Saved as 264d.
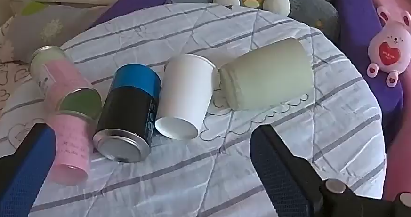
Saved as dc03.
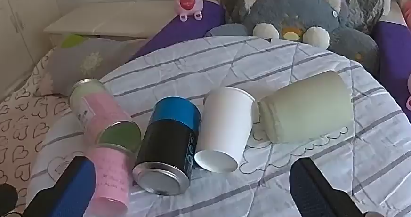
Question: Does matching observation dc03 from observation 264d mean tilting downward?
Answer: no

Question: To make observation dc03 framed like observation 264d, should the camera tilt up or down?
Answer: down

